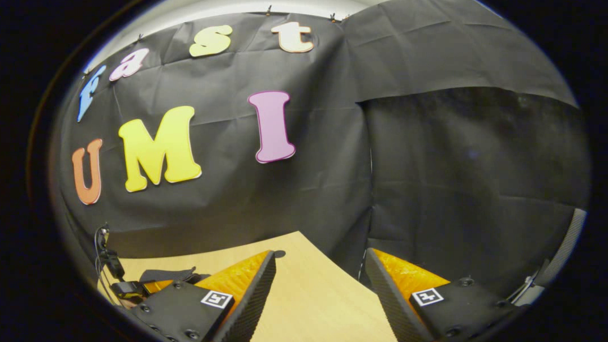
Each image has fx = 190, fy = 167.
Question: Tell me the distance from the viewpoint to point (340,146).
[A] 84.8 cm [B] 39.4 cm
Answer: A

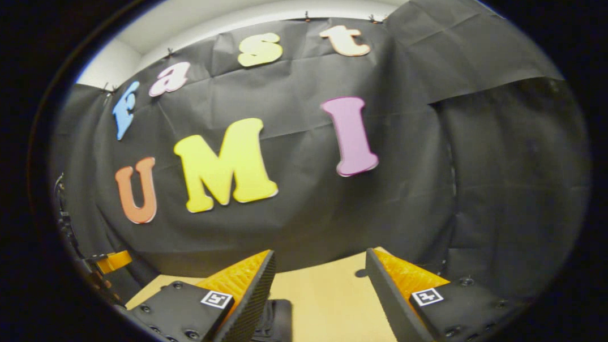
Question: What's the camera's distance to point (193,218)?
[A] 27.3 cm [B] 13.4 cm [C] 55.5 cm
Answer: C

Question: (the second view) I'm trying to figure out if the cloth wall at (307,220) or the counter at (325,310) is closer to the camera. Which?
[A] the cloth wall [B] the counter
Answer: B

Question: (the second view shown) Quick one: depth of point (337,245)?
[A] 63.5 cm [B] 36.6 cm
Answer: A

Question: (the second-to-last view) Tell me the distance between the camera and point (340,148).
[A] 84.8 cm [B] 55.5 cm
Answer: A

